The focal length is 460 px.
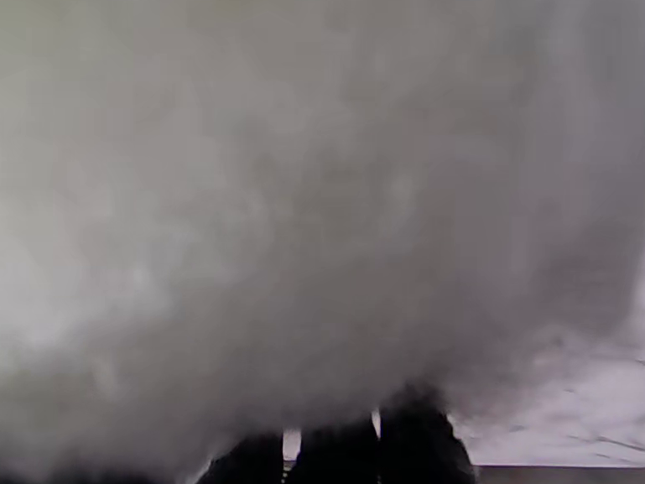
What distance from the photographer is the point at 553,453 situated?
0.38 meters

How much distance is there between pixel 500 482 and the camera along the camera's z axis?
45.7cm

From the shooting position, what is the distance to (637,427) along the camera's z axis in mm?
328

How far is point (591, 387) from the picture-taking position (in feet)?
0.94

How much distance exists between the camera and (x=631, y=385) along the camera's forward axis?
28.1 centimetres
